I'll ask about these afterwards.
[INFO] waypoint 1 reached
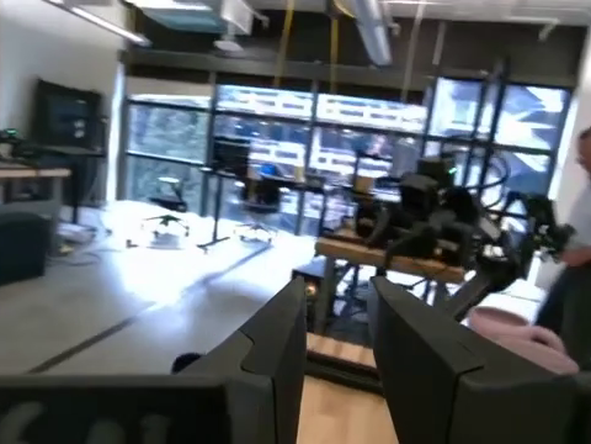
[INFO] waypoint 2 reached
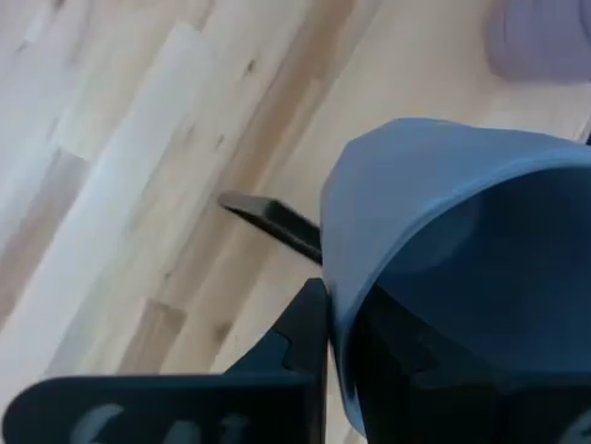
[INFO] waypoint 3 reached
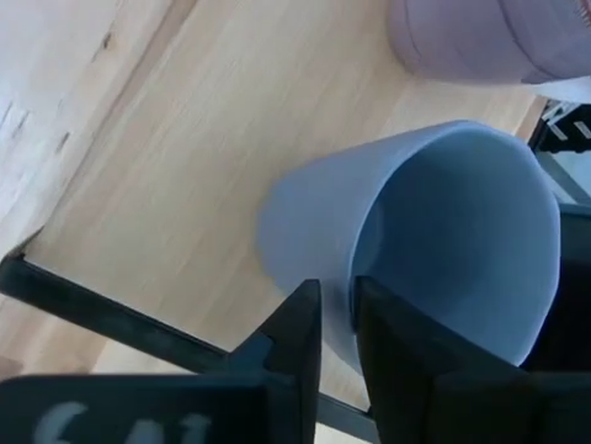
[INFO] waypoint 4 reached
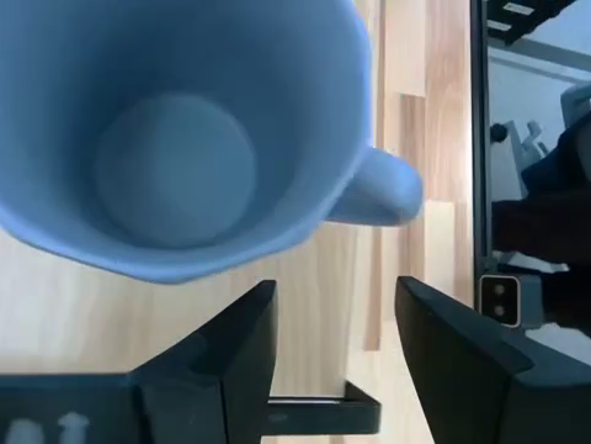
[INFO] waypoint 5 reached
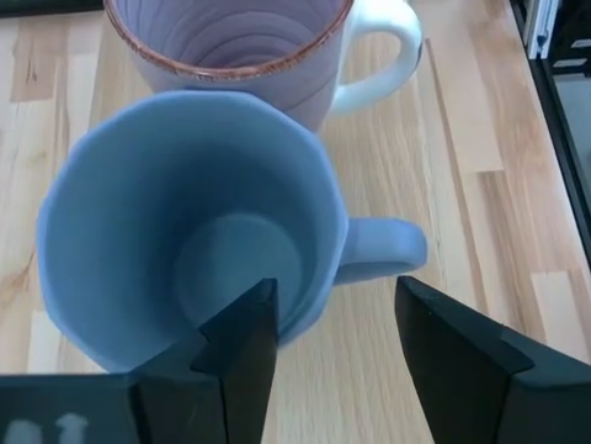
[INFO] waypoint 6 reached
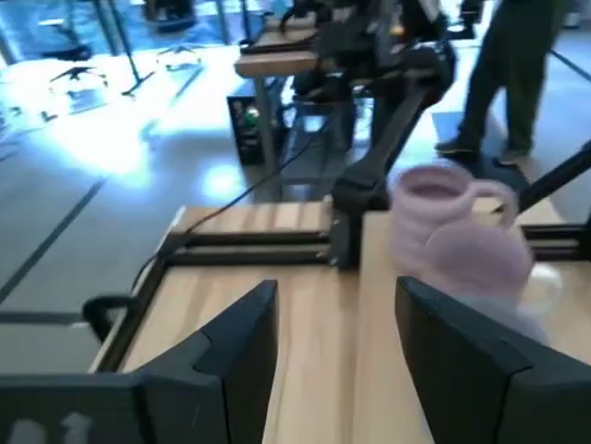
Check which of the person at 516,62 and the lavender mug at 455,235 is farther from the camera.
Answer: The person.
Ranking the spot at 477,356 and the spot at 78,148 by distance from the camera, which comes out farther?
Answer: The spot at 78,148.
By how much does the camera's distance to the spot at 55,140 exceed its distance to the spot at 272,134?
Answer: Around 3.6 ft.
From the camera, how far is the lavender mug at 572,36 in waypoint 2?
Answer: Around 0.7 ft.
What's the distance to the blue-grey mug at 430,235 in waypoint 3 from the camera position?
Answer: Around 0.5 ft.
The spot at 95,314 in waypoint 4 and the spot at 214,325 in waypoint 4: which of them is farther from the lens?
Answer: The spot at 95,314 in waypoint 4.
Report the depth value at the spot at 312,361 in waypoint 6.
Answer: Around 1.8 ft.
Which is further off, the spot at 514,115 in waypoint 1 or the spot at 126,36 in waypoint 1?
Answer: The spot at 126,36 in waypoint 1.
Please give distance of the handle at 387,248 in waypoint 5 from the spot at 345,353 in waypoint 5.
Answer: Around 0.8 ft.
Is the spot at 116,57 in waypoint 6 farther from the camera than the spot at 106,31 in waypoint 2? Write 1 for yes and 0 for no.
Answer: 1
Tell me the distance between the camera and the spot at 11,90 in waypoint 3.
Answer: Around 0.9 ft.
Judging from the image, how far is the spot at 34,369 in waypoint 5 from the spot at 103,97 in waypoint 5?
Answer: Around 0.9 ft.
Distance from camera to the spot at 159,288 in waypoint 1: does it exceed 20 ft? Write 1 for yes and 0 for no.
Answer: 0
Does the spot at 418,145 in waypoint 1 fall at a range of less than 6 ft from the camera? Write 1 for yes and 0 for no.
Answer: 0
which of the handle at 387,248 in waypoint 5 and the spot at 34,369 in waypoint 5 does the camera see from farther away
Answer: The spot at 34,369 in waypoint 5.
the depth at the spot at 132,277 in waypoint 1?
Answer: Around 10.7 ft.
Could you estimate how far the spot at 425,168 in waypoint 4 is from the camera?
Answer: Around 1.2 ft.
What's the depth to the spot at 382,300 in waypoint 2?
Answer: Around 0.3 ft.
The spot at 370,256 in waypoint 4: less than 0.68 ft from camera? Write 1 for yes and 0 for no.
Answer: 0
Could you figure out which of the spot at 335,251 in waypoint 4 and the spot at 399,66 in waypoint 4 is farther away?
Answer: The spot at 399,66 in waypoint 4.
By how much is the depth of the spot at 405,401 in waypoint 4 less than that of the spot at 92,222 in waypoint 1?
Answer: 13.4 ft.
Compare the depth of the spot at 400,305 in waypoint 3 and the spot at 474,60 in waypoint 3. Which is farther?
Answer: The spot at 474,60 in waypoint 3.
